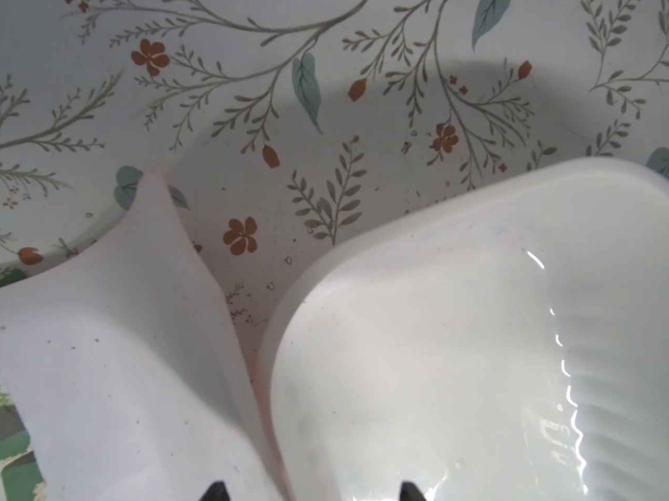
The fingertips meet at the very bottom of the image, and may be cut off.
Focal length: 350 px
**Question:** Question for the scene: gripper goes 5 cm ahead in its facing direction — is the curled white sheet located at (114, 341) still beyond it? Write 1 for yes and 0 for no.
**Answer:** 1

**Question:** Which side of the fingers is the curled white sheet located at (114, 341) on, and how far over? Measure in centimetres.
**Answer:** left: 9.0

